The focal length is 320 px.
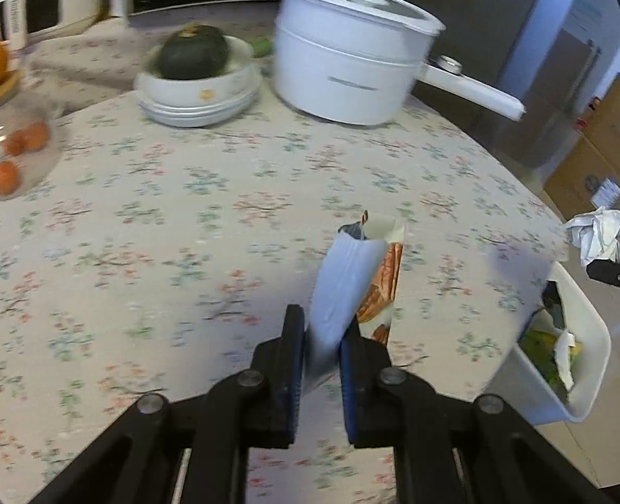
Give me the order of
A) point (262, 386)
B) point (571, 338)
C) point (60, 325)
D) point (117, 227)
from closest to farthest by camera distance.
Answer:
point (262, 386) < point (60, 325) < point (117, 227) < point (571, 338)

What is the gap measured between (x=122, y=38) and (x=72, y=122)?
154 mm

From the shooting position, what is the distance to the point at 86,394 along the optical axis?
0.611 ft

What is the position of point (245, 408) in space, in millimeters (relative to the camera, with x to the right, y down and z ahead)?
(-15, 36, 68)

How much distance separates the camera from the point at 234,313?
0.254 metres

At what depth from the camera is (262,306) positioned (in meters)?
0.262

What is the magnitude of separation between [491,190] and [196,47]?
0.446 m

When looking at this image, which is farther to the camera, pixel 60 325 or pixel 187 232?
pixel 187 232

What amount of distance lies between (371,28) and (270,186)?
0.217 meters

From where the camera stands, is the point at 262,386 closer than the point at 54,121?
Yes

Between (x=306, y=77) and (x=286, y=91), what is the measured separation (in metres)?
0.049

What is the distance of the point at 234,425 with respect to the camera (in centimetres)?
6.0

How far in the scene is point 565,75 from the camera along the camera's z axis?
19.45 inches

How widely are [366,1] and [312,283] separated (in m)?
0.362

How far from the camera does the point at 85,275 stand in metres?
0.240

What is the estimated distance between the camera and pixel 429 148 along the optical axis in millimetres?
444

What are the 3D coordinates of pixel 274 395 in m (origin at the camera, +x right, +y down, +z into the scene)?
(-0.009, 0.035, 0.072)

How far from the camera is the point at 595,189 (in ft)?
2.645

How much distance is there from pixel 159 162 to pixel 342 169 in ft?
0.707

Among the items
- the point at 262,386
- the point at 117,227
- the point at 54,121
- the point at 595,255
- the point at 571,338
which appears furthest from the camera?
the point at 571,338

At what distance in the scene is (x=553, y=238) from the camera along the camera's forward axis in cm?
38.6

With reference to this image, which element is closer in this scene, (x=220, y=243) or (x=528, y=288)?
(x=220, y=243)

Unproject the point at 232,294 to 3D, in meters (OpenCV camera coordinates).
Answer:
(-0.065, 0.036, 0.264)
